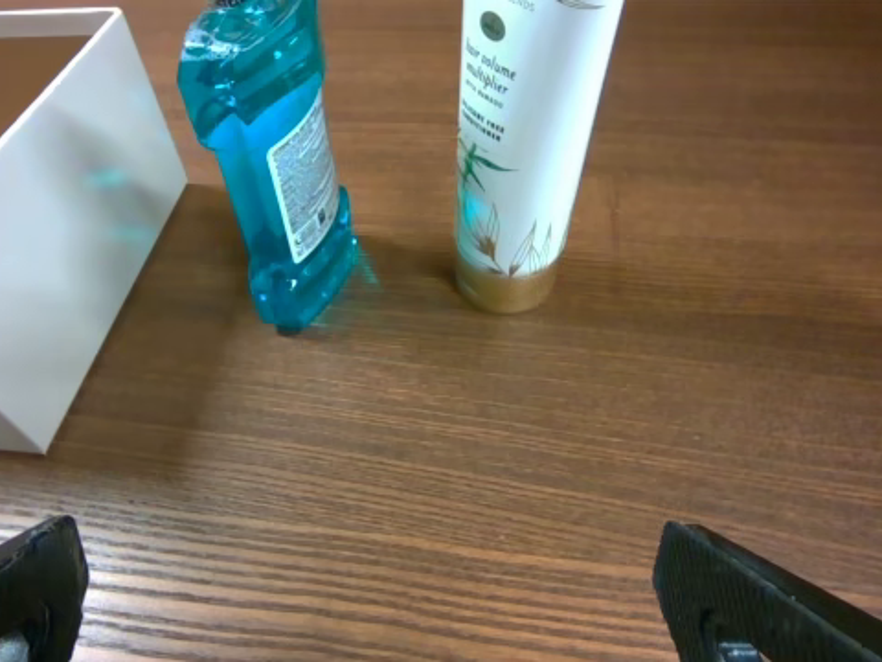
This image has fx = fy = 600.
Starting your eye at the blue bottle at x=269, y=157 in the image and moving it to the white tube at x=524, y=138, does your gaze move left or right?
A: left
B: right
Answer: B: right
Which direction, right or left, do you sweep the blue bottle at x=269, y=157 to get it farther from the gripper, as the camera sees it?
A: right
B: left
Answer: B: left
